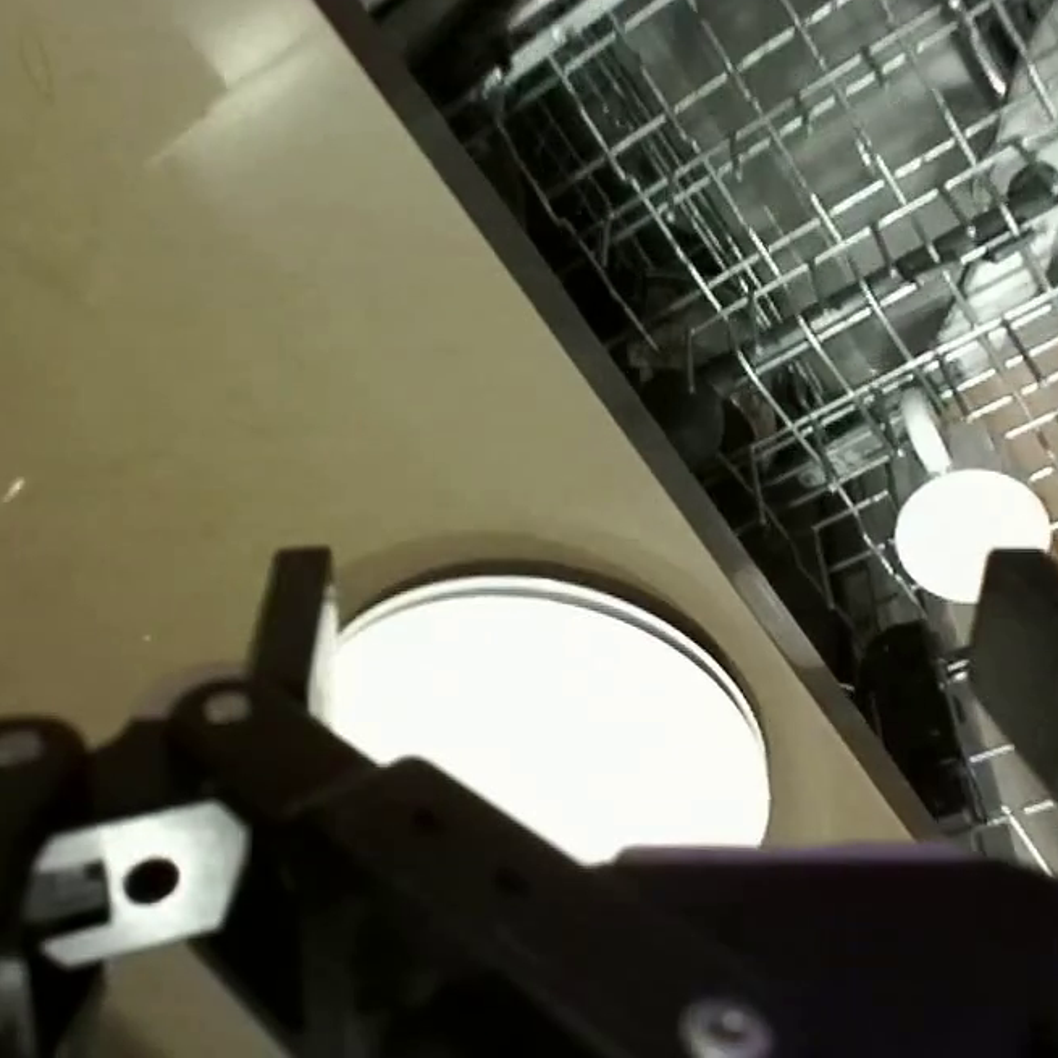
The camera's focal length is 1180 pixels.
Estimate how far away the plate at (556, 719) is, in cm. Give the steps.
Physical size: about 18.2 cm
Opposite edges: (365, 608), (770, 803)
Size in the image = sqrt((770 - 365)^2 + (803 - 608)^2) = 449 px
Distance from the camera = focal length * physical size / size in the image = 1180 * 18.2 / 449 = 47.8 cm
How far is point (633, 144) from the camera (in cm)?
69.7
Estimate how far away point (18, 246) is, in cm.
44.9
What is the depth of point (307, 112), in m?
0.40
